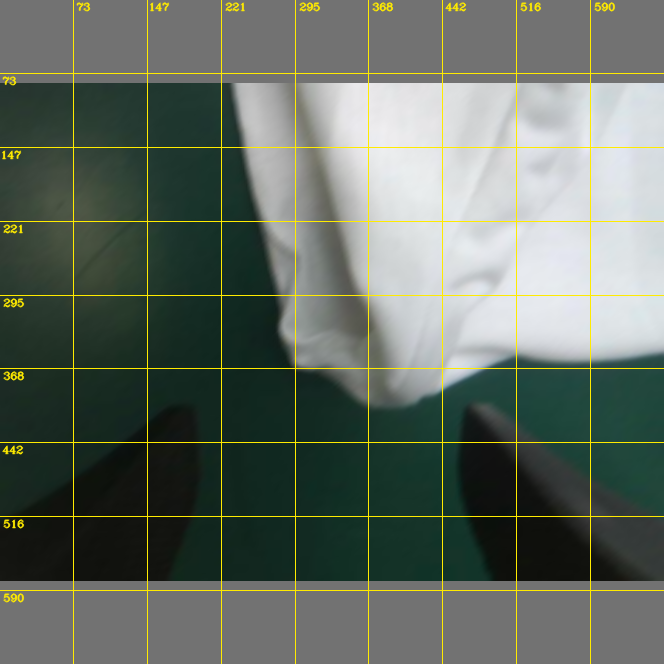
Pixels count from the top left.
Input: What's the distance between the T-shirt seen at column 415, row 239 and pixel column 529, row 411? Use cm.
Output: 9.7 centimetres
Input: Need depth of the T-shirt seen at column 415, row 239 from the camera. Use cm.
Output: 12.7 centimetres
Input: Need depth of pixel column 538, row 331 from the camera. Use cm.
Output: 16.6 centimetres
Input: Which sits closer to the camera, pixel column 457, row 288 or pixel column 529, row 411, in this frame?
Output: pixel column 457, row 288
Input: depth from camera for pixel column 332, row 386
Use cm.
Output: 17.8 centimetres
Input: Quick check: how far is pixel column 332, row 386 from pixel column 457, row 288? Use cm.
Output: 6.4 centimetres
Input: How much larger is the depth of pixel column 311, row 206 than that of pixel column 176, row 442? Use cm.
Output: 5.3 centimetres
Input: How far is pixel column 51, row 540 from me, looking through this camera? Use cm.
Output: 6.7 centimetres
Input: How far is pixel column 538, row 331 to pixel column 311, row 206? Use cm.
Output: 8.3 centimetres
